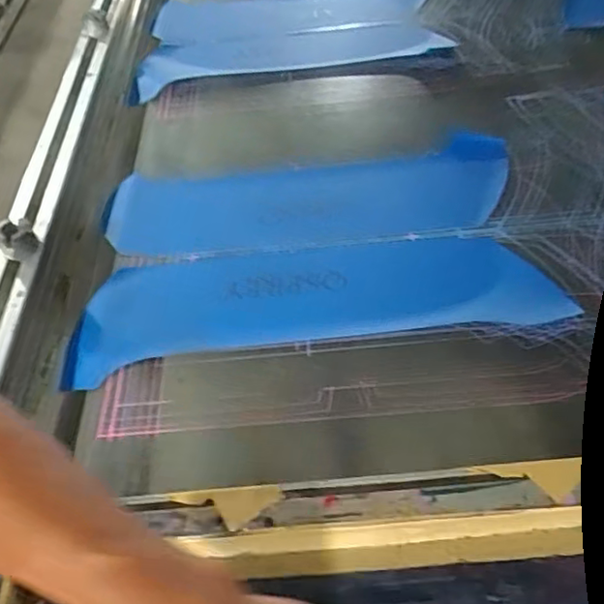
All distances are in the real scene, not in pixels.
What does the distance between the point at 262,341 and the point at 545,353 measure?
10.35 inches

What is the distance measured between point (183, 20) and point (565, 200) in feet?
2.377

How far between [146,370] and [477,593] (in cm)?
34.2

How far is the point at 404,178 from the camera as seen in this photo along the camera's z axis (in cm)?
74.9

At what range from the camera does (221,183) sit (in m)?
0.766

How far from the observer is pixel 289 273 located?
66.1 cm

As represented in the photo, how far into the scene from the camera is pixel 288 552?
1.529 feet

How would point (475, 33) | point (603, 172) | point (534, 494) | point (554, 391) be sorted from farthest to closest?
point (475, 33) > point (603, 172) > point (554, 391) > point (534, 494)

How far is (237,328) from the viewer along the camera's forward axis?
2.050 ft

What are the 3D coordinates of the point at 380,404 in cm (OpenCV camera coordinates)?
(6.9, 9.0, 54.8)

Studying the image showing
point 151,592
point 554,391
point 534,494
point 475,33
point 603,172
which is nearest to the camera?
point 151,592

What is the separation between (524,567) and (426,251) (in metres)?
0.332

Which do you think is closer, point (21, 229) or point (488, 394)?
point (488, 394)

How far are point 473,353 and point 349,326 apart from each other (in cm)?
11.9

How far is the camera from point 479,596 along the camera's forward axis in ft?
1.429

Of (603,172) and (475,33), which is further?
(475,33)

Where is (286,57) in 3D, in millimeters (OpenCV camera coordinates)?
(-23, -372, 947)

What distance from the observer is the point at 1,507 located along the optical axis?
28.6cm

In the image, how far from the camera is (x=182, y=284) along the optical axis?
2.177 ft

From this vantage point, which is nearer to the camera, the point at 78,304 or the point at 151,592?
the point at 151,592

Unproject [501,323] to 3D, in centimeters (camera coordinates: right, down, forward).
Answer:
(18.9, 2.1, 58.9)

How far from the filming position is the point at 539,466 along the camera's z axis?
1.538 ft

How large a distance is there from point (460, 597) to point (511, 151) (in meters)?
0.526
